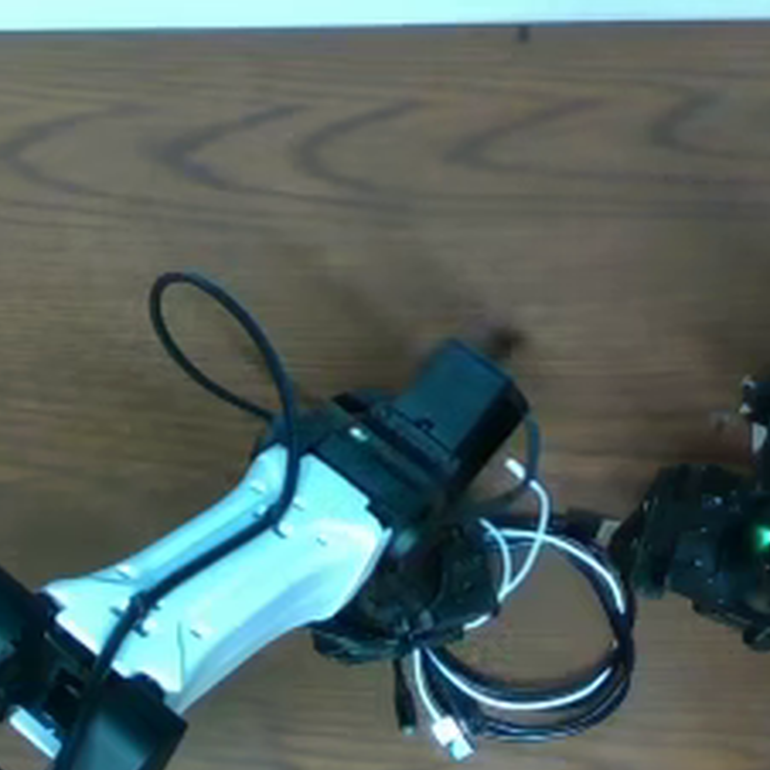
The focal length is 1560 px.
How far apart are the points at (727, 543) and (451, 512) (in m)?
0.149
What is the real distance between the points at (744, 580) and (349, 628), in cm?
20.5
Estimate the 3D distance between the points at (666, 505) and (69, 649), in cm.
37.7
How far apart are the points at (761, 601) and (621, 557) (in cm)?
9.8
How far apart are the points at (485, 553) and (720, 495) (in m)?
0.126
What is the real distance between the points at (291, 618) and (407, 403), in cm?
15.8
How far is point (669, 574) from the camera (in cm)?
74.5
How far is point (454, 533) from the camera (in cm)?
83.3
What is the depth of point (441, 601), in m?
0.822
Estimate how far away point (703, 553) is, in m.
0.750
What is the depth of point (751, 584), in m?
0.732
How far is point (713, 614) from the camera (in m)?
0.765
